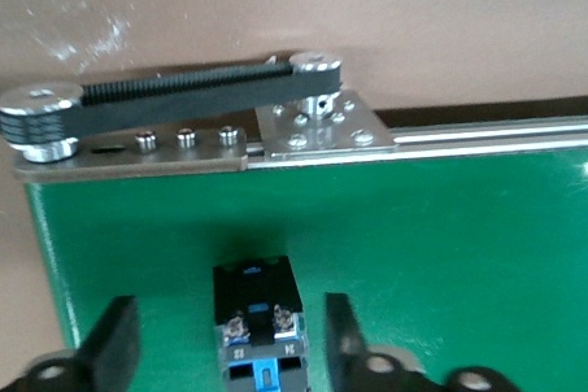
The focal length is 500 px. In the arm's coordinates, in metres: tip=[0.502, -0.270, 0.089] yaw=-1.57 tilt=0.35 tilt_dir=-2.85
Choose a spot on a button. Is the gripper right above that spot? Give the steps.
Button: at (257, 303)
Where the gripper would land: (231, 316)
Gap right in the picture ≈ 0.009 m
Gap up in the picture ≈ -0.001 m
Picture right, in the arm's axes = (cos(yaw), sin(yaw)) = (cos(-1.57), sin(-1.57)) = (0.001, -1.000)
Picture up, in the arm's axes = (-sin(yaw), cos(yaw)) = (1.000, 0.001)
Move = gap right * picture right + gap up * picture up = 0.009 * (0.001, -1.000) + (-0.001) * (1.000, 0.001) = (-0.001, -0.009) m
New position = tip + move = (0.502, -0.270) + (-0.001, -0.009) = (0.501, -0.279) m
Distance to move = sqrt((-0.001)^2 + (-0.009)^2) = 0.009 m
Lined up (within 0.02 m)? 0.009 < 0.02, so yes
